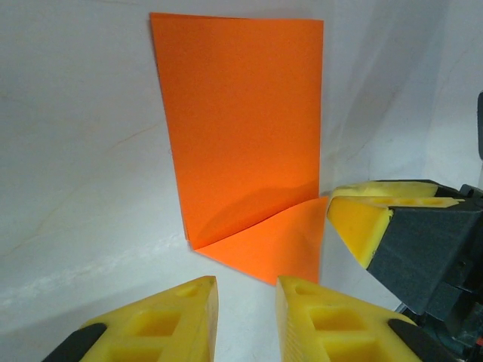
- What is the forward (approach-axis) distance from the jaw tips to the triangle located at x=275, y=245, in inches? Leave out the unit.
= 3.2
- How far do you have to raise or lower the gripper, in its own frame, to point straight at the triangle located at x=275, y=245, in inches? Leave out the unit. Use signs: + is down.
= 1.8
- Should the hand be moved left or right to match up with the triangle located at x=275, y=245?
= right
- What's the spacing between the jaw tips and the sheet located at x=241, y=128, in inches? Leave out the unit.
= 3.3
